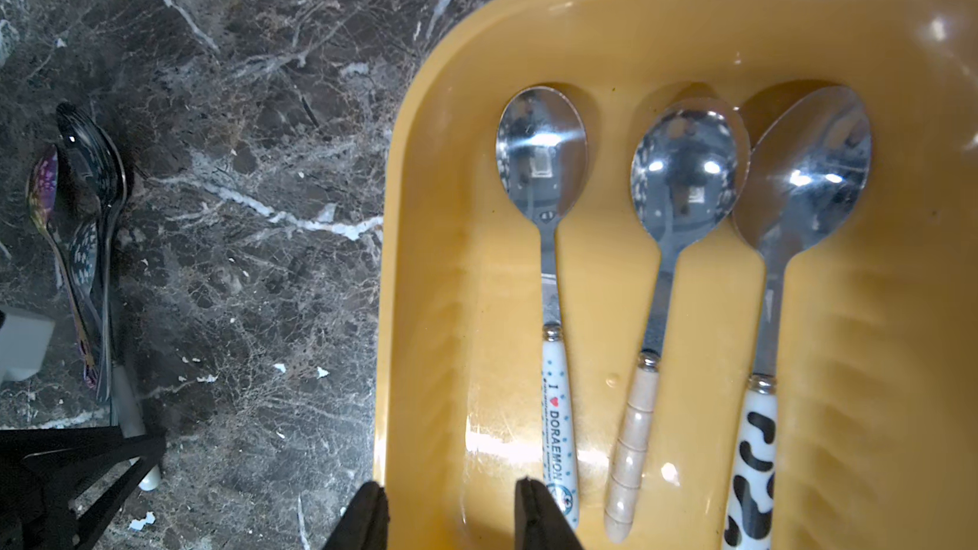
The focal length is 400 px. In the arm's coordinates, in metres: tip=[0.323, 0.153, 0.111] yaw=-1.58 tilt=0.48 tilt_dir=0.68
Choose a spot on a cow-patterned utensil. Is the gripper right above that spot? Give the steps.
Cow-patterned utensil: at (811, 160)
Spot straight below the gripper: (513, 364)
Gap right in the picture ≈ 0.100 m
Gap up in the picture ≈ 0.081 m
Picture right, in the arm's axes = (cos(yaw), sin(yaw)) = (cos(-1.58), sin(-1.58)) = (-0.009, -1.000)
Picture up, in the arm's axes = (-sin(yaw), cos(yaw)) = (1.000, -0.009)
Move = gap right · picture right + gap up · picture up = 0.100 · (-0.009, -1.000) + 0.081 · (1.000, -0.009) = (0.080, -0.101) m
New position = tip + move = (0.323, 0.153) + (0.080, -0.101) = (0.403, 0.052) m
Distance to move = √(0.080² + (-0.101)²) = 0.129 m
Lined up (within 0.02 m)? 0.129 ≥ 0.02, so no
